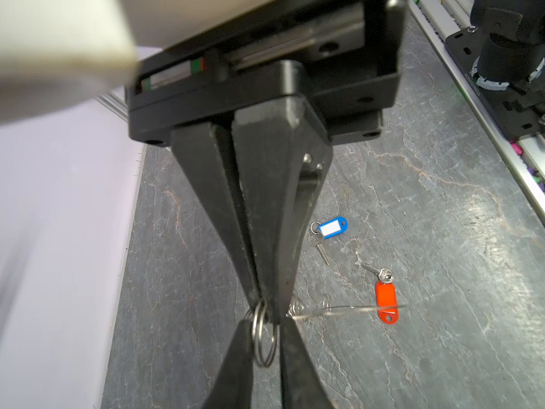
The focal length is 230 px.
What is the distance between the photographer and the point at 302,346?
7.8cm

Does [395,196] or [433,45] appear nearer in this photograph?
[395,196]

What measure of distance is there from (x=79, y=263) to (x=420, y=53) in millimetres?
761

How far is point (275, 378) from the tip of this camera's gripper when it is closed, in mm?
285

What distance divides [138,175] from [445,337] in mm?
717

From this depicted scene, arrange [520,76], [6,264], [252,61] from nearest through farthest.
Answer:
[252,61] → [520,76] → [6,264]

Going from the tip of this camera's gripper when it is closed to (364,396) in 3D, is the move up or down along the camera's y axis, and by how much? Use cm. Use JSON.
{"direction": "down", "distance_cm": 16.0}

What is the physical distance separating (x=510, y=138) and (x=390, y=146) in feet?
0.44

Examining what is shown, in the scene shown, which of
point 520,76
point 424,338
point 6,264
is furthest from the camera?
point 6,264

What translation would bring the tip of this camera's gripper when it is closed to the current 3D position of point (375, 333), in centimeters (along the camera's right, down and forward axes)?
(13.2, 9.9, 19.9)

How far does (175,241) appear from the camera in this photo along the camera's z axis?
48.6 cm

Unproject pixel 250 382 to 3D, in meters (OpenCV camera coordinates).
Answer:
(-0.008, 0.059, 0.083)

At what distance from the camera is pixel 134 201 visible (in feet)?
1.96

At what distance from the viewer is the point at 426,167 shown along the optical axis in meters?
0.34

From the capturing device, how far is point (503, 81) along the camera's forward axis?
1.031 feet

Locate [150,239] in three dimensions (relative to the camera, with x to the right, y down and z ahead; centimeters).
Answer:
(-28.5, 7.5, 52.2)

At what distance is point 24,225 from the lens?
41.0 centimetres

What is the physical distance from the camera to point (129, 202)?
0.60m

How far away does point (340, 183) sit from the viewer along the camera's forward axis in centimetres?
38.0

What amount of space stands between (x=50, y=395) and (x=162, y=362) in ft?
0.66

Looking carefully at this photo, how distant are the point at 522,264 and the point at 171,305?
50.8cm

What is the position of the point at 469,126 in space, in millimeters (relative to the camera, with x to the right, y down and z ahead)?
(273, -101, 332)

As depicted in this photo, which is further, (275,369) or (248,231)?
(275,369)

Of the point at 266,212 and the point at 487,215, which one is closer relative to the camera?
the point at 266,212

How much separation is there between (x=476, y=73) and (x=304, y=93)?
1.358 feet

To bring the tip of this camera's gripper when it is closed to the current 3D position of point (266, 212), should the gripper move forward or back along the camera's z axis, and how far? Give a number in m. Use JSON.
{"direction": "back", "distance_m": 0.017}

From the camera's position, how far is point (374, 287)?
311 millimetres
